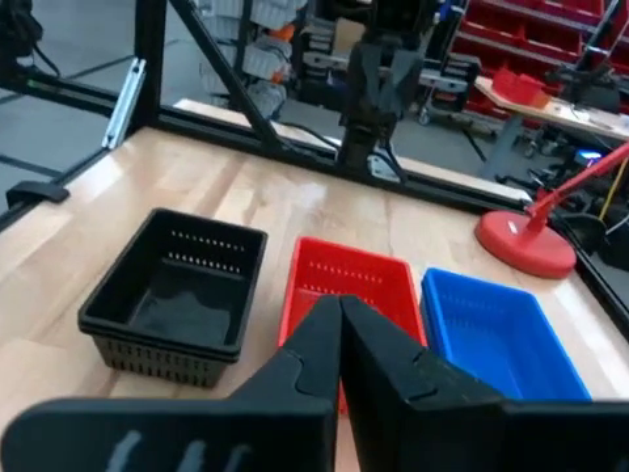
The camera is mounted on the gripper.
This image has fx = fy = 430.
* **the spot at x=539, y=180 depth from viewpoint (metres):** 3.28
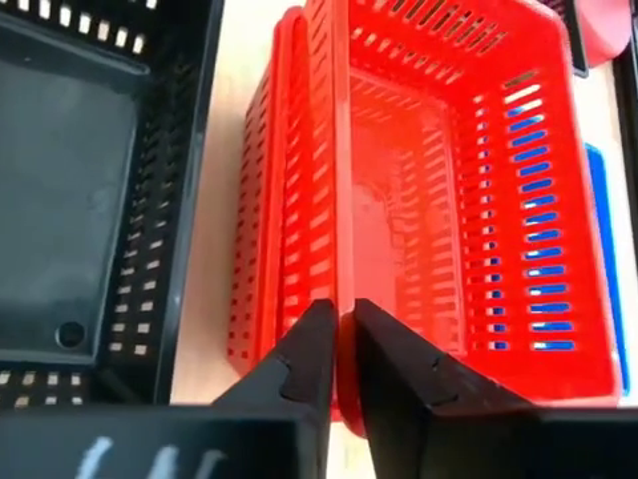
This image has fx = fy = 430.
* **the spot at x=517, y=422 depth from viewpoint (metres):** 0.04
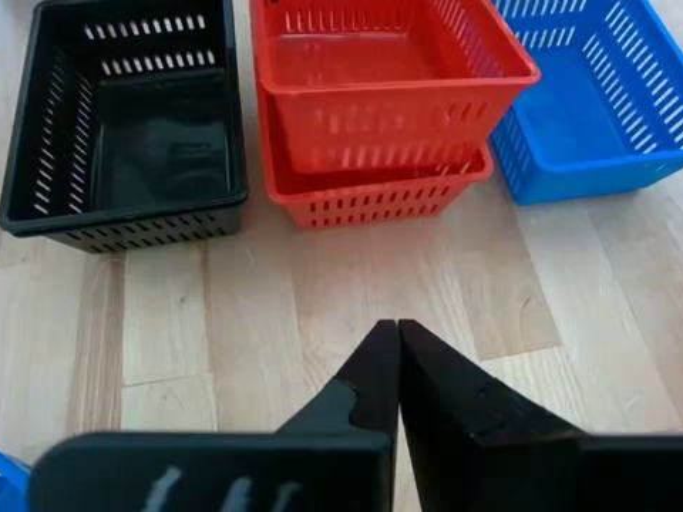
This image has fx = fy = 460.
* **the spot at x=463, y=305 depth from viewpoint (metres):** 0.25
